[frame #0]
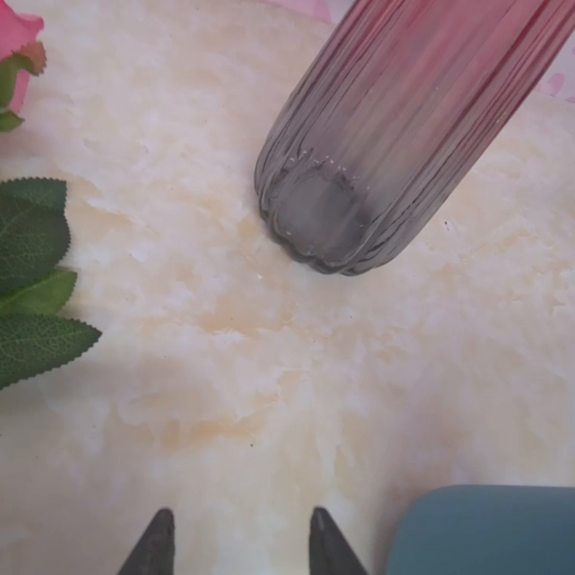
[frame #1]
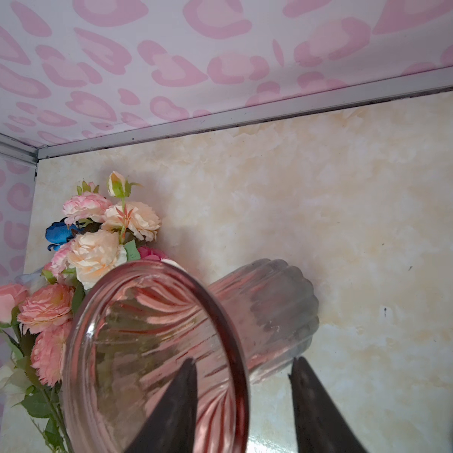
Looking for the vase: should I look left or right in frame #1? Left.
